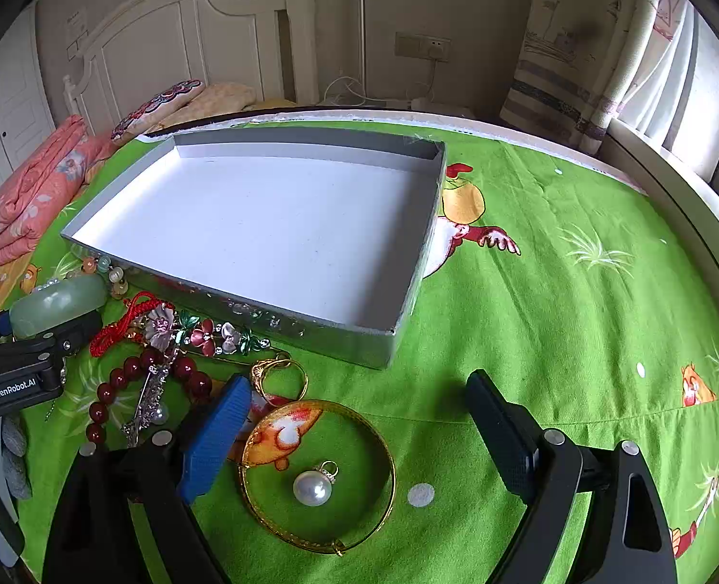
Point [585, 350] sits 12.1 cm from the camera.
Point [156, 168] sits 24.5 cm from the camera.
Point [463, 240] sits 17.3 cm from the camera.
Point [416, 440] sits 10.3 cm from the camera.
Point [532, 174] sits 23.7 cm from the camera.
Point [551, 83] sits 44.4 cm from the camera.
